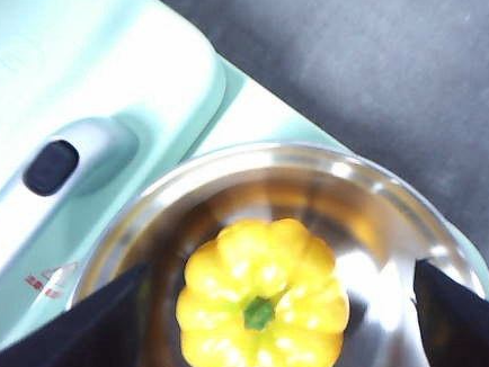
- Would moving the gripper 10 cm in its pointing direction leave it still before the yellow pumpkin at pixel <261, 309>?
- no
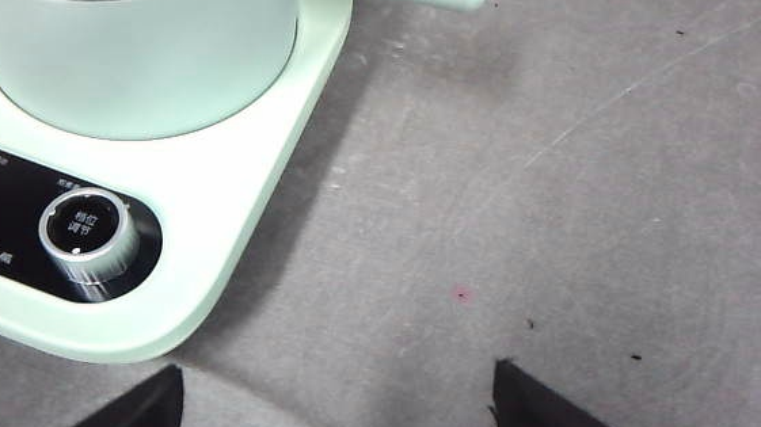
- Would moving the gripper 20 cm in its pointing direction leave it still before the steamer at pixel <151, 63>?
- no
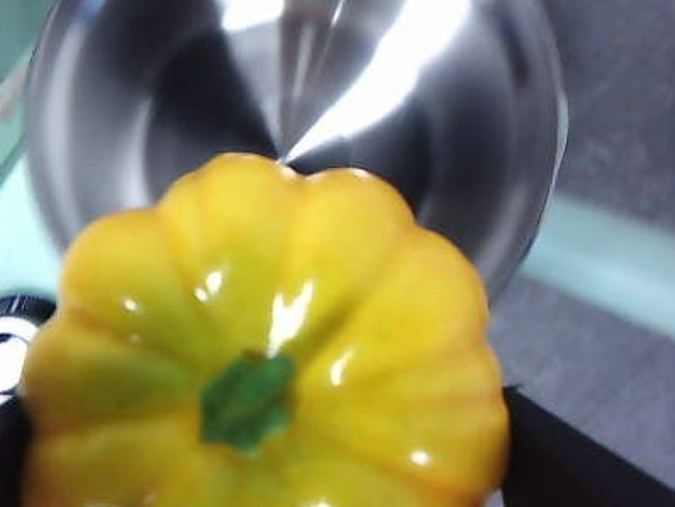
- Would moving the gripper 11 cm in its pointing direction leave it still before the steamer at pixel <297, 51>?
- yes
